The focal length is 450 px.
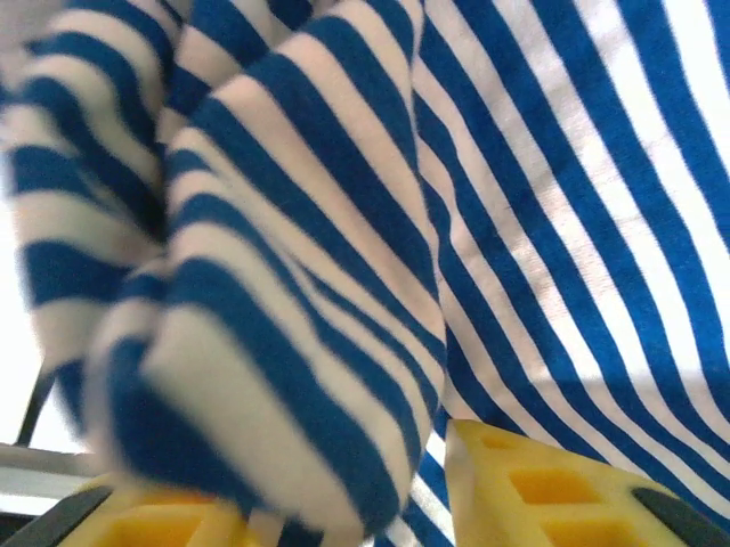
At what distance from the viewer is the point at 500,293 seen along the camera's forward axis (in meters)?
0.135

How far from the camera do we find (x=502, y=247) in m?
0.128

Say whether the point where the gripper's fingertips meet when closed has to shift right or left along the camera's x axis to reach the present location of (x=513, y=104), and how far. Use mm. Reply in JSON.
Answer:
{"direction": "right", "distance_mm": 36}

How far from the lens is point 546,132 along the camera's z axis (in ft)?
0.379

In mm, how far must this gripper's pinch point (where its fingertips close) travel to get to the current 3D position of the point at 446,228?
58

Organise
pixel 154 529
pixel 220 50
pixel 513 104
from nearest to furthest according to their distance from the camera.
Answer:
1. pixel 154 529
2. pixel 220 50
3. pixel 513 104

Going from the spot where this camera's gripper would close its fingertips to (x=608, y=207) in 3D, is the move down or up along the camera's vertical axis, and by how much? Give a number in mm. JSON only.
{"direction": "up", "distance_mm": 53}

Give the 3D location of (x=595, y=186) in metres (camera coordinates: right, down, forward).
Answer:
(0.064, -0.025, 0.123)

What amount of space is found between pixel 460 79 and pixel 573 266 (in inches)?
2.48

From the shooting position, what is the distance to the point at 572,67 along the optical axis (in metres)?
0.109

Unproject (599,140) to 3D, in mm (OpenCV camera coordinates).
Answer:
(63, -36, 119)

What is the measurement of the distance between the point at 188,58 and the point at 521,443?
9.7 cm

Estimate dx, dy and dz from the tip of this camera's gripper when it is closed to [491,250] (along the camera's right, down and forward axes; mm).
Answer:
(35, -42, 34)

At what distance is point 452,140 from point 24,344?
12.1 cm

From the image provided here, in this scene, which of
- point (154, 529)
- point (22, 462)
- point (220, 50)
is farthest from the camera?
point (22, 462)

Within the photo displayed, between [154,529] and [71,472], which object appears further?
[71,472]

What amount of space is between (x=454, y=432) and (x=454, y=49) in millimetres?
84

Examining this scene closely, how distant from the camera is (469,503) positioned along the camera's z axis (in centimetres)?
7.9

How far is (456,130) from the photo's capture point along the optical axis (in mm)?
112

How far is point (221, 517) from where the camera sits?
0.058 m

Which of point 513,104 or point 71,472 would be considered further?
point 71,472

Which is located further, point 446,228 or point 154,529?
point 446,228

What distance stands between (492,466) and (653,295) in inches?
3.58

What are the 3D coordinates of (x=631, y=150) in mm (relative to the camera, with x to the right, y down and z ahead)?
(73, -34, 121)

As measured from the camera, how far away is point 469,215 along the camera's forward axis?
122 mm

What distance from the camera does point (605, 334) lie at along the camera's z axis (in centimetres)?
13.6
